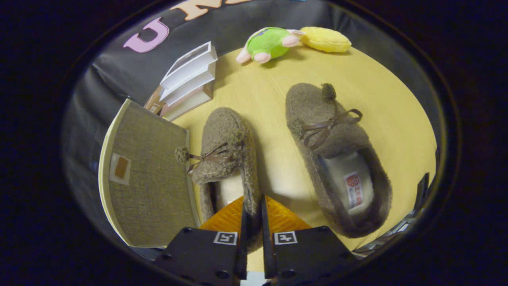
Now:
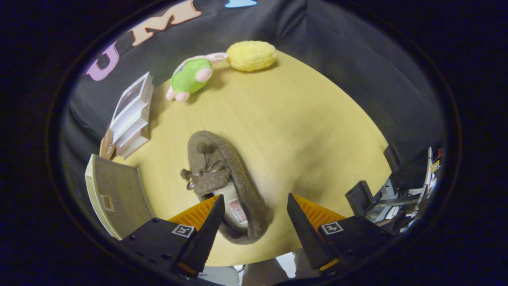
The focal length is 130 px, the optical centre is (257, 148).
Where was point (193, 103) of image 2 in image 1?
[272, 67]
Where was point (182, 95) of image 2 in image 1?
[263, 56]
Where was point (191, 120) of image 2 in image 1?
[274, 81]
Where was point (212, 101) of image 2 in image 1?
[297, 68]
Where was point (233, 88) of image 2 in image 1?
[315, 62]
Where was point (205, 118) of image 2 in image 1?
[294, 81]
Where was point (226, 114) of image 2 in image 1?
[319, 81]
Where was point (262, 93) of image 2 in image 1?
[348, 71]
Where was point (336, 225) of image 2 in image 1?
on the gripper
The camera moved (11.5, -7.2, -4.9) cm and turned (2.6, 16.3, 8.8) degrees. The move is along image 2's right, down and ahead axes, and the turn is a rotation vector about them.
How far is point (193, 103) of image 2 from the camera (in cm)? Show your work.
In image 1: (272, 67)
Lens distortion: too large to triangulate
Depth ≈ 33.6 cm
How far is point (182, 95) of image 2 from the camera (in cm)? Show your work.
In image 1: (263, 56)
Lens distortion: too large to triangulate
Depth ≈ 29.4 cm
